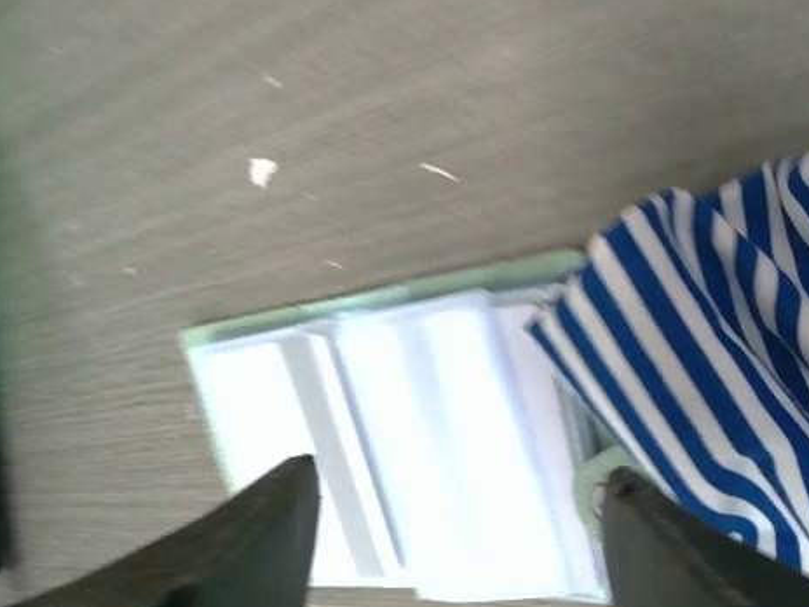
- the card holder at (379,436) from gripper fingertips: 8.7 cm.
